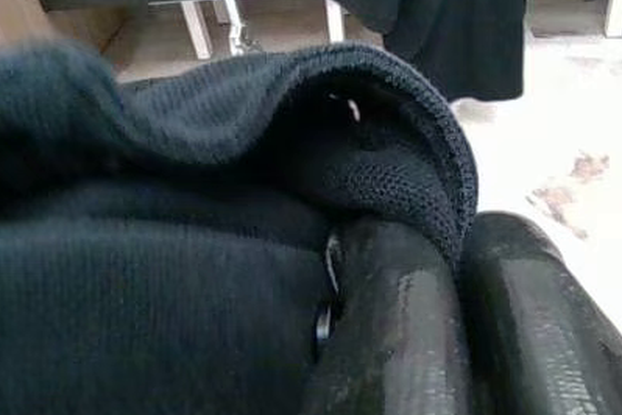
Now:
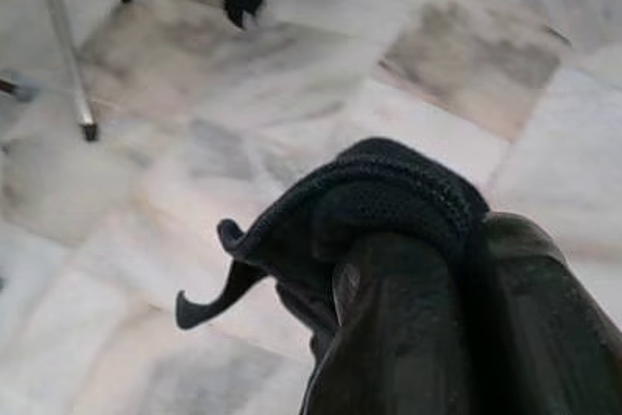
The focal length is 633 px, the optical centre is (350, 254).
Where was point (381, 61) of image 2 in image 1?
[528, 197]
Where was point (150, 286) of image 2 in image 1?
hidden
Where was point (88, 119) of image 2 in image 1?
hidden
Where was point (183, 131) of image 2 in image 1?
hidden
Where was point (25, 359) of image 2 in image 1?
out of view
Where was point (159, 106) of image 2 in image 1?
hidden
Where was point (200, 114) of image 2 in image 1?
hidden
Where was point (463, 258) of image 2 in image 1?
on the gripper
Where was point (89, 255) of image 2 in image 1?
hidden
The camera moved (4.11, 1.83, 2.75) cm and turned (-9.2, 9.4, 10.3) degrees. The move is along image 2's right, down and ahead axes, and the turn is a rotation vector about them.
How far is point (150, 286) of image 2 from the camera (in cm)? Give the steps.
Match in image 1: hidden, so can't triangulate
Depth ~ 96.4 cm
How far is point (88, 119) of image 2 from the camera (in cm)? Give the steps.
Match in image 1: hidden, so can't triangulate
Depth ~ 115.3 cm
